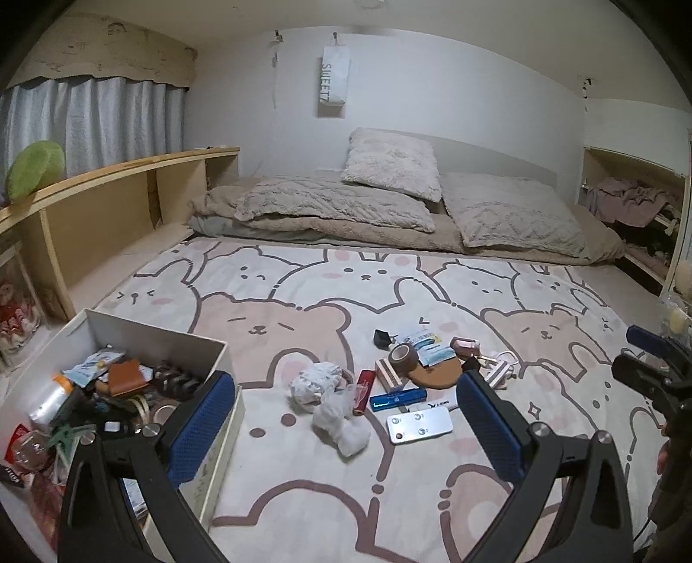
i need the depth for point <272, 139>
1.070 metres
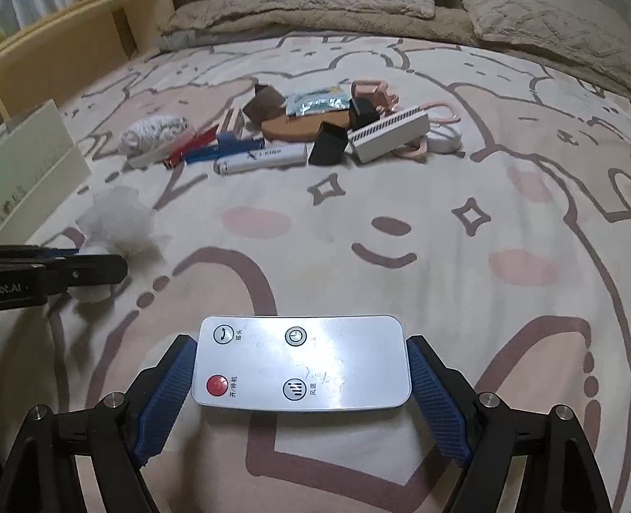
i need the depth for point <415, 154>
0.211 metres
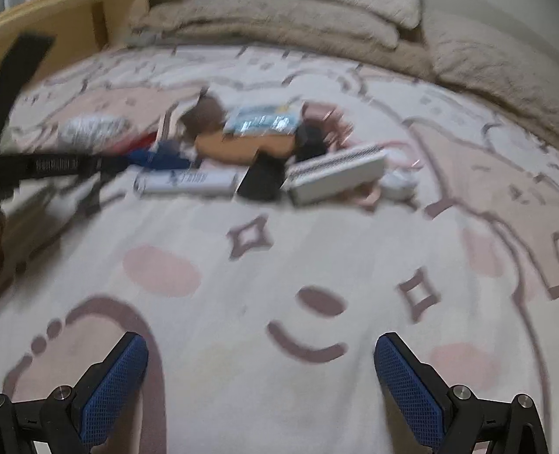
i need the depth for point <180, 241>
0.148 metres
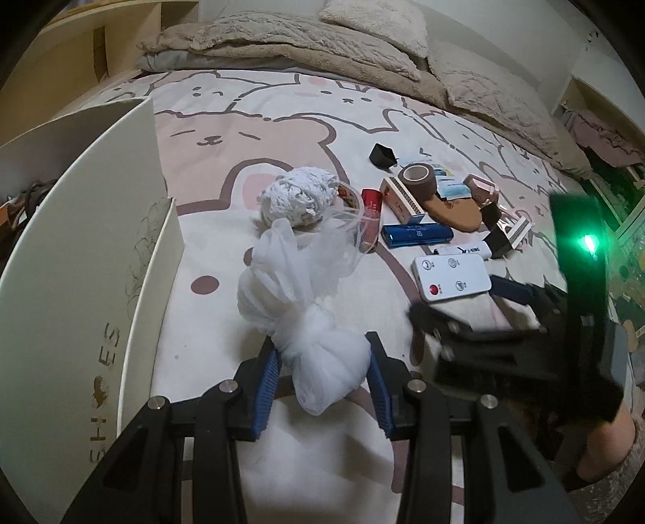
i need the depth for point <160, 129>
0.256 metres
